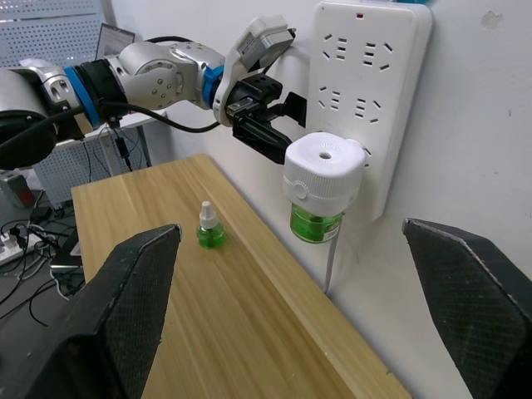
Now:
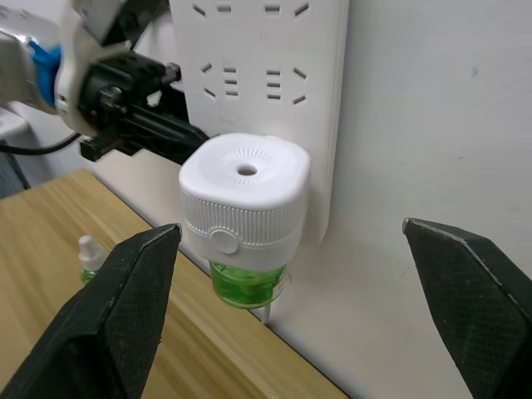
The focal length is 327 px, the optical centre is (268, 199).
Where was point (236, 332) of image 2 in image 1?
[304, 297]
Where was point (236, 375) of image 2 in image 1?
[298, 327]
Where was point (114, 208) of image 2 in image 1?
[223, 187]
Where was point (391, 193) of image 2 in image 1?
[435, 194]
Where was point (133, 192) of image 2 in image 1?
[240, 176]
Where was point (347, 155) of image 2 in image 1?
[406, 163]
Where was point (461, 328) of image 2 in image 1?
on the gripper
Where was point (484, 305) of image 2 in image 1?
on the gripper
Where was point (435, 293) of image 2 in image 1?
on the gripper
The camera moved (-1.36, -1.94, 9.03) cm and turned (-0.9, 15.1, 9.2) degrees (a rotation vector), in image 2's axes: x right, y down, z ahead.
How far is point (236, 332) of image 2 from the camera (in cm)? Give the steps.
Same point in image 1: (304, 297)
Lens distortion: small
Corrected for the turn = (304, 297) rotated by (0.9, -15.1, -9.2) degrees = (233, 291)
Disparity in y = 291 - 332 = -41 px
Pixels from centre = 291 - 199 = 92 px
Depth = (focal length × move down - pixels from centre × move ahead) / disparity = (327 × (-1.94) - 92 × 9.03) / (-41) = (-634.38 - 830.76) / (-41) = -1465.14 / (-41) = 35.7 cm
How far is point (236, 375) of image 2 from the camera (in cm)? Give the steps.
Same point in image 1: (298, 327)
Lens distortion: small
Corrected for the turn = (298, 327) rotated by (0.9, -15.1, -9.2) degrees = (231, 322)
Disparity in y = 322 - 375 = -53 px
Pixels from centre = 322 - 199 = 123 px
Depth = (focal length × move down - pixels from centre × move ahead) / disparity = (327 × (-1.94) - 123 × 9.03) / (-53) = (-634.38 - 1110.69) / (-53) = -1745.07 / (-53) = 32.9 cm
